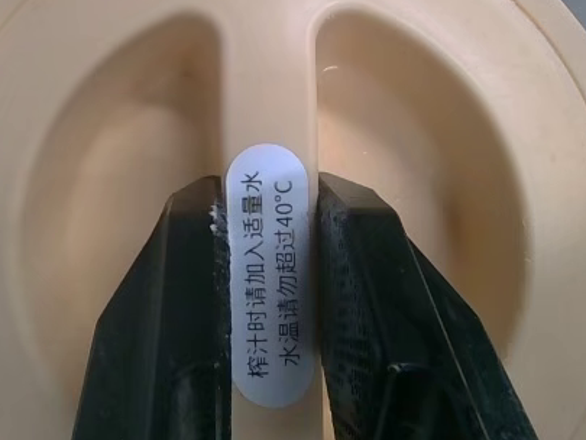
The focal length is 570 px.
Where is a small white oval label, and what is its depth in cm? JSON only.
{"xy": [266, 178], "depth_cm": 9.1}
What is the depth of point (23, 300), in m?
0.10
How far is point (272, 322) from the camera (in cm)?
8.7
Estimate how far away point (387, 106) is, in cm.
11.4
